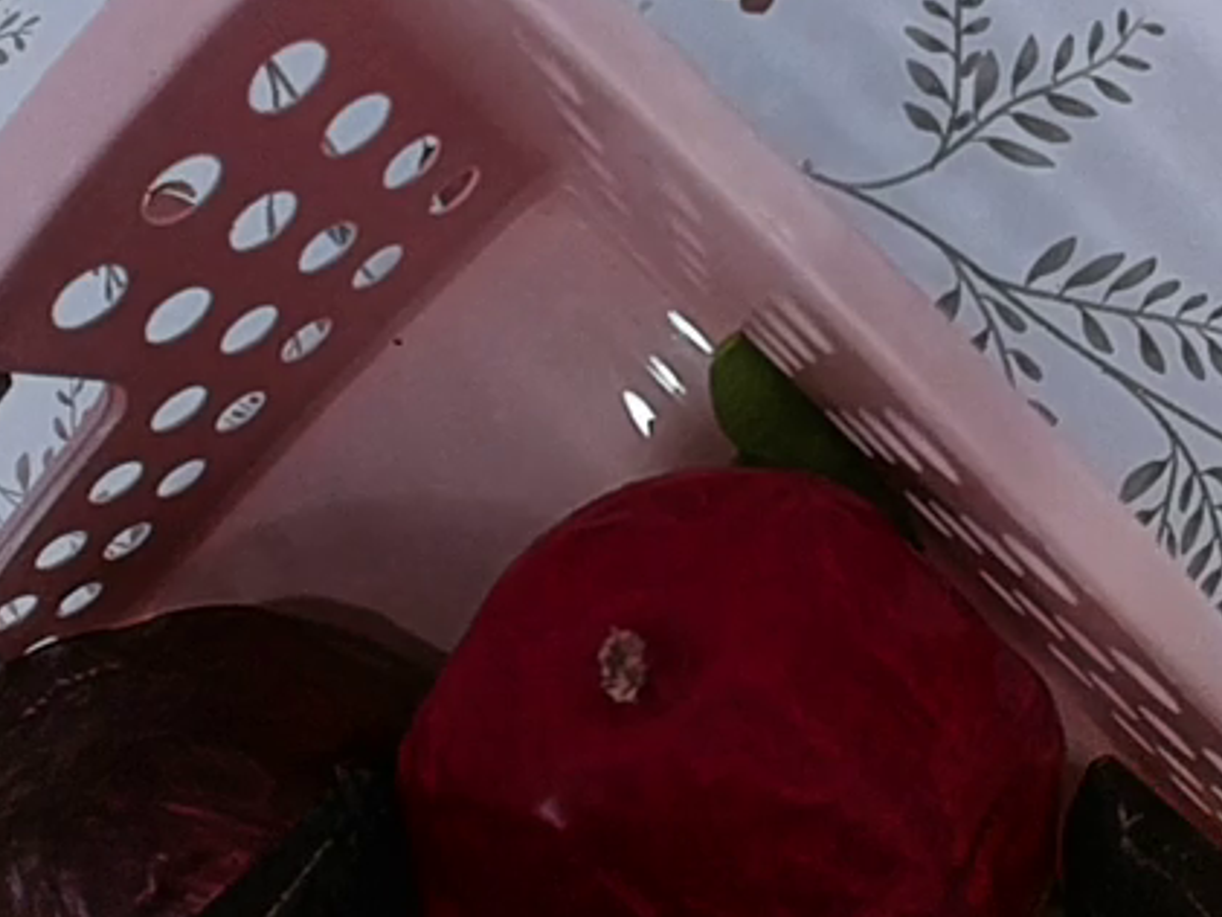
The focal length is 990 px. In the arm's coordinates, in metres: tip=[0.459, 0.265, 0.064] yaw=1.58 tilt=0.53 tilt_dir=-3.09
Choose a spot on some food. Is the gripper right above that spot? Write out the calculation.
Food: pixel (730, 770)
Going straight down, the gripper lands at: (732, 820)
Error right in the image ≈ 0.001 m
Error up in the image ≈ 0.014 m
Image right, in the arm's axes = (cos(yaw), sin(yaw)) = (cos(1.58), sin(1.58)) = (-0.009, 1.000)
Image up, in the arm's axes = (-sin(yaw), cos(yaw)) = (-1.000, -0.009)
Move = error right × image right + error up × image up = 0.001 × (-0.009, 1.000) + 0.014 × (-1.000, -0.009) = (-0.014, 0.001) m
Target = tip + move = (0.459, 0.265) + (-0.014, 0.001) = (0.445, 0.266) m
Distance to move = √((-0.014)² + 0.001²) = 0.014 m
Lined up (within 0.02 m)? 0.014 < 0.02, so yes
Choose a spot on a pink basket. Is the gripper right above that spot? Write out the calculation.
Pink basket: pixel (396, 300)
Going straight down, the gripper lands at: (732, 820)
Error right in the image ≈ -0.049 m
Error up in the image ≈ 0.060 m
Image right, in the arm's axes = (cos(yaw), sin(yaw)) = (cos(1.58), sin(1.58)) = (-0.009, 1.000)
Image up, in the arm's axes = (-sin(yaw), cos(yaw)) = (-1.000, -0.009)
Move = error right × image right + error up × image up = -0.049 × (-0.009, 1.000) + 0.060 × (-1.000, -0.009) = (-0.060, -0.050) m
Target = tip + move = (0.459, 0.265) + (-0.060, -0.050) = (0.399, 0.215) m
Distance to move = √((-0.060)² + (-0.050)²) = 0.078 m
Lined up (within 0.02 m)? 0.078 ≥ 0.02, so no
